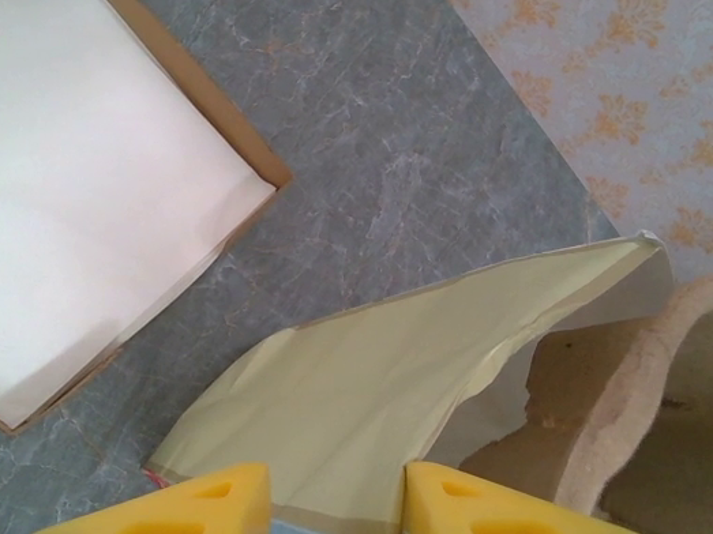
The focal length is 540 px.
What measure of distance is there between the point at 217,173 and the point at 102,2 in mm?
126

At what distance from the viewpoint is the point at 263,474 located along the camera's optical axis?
0.274 ft

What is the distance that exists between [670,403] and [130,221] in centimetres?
27.0

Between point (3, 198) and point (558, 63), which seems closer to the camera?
point (3, 198)

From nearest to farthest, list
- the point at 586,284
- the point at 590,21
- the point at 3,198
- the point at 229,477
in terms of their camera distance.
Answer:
the point at 229,477 < the point at 586,284 < the point at 3,198 < the point at 590,21

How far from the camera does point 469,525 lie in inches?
2.67

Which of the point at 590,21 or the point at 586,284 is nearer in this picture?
the point at 586,284

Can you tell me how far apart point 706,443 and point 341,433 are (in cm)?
11.0

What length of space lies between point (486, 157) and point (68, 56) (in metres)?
0.345

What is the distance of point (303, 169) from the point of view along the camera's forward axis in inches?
15.84

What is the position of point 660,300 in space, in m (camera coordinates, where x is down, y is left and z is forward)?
(0.009, -0.078, 0.141)

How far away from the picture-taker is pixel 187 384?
32.4 centimetres

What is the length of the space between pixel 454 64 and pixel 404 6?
70 millimetres

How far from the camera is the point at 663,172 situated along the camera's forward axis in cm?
55.5

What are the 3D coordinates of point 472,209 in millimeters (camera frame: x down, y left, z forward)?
(-50, -101, 476)

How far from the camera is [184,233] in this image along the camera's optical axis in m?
0.313

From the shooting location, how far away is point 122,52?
325 mm

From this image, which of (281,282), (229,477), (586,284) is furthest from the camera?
(281,282)

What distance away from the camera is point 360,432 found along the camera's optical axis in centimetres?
13.4

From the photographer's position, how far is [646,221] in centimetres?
59.7

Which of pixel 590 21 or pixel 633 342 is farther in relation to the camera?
pixel 590 21

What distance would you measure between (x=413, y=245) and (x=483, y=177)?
0.109 meters

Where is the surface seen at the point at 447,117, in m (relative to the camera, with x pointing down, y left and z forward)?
(-0.133, -0.081, 0.489)
